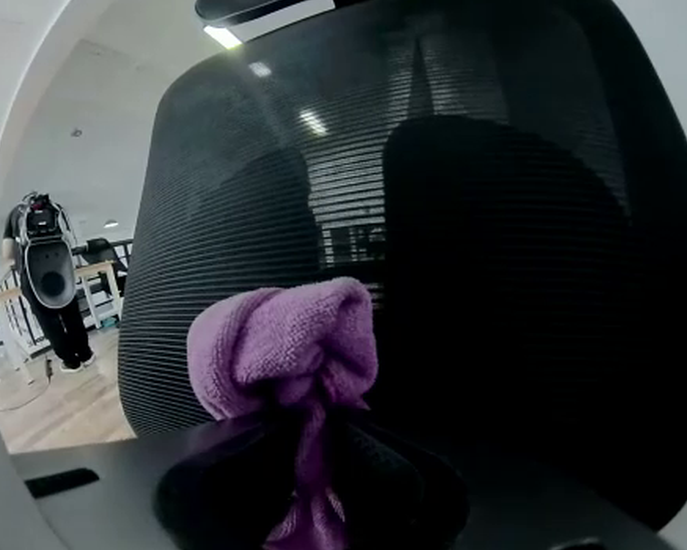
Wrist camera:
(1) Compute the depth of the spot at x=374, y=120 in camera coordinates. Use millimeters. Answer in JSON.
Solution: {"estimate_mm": 129}
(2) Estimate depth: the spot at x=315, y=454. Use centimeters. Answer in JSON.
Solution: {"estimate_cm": 8.5}
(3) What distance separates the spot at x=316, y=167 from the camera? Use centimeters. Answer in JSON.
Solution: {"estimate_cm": 13.6}
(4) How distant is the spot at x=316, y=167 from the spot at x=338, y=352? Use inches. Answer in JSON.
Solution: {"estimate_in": 4.2}
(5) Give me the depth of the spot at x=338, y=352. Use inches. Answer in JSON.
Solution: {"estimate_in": 3.6}
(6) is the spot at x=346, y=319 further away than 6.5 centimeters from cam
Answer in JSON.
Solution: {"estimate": true}
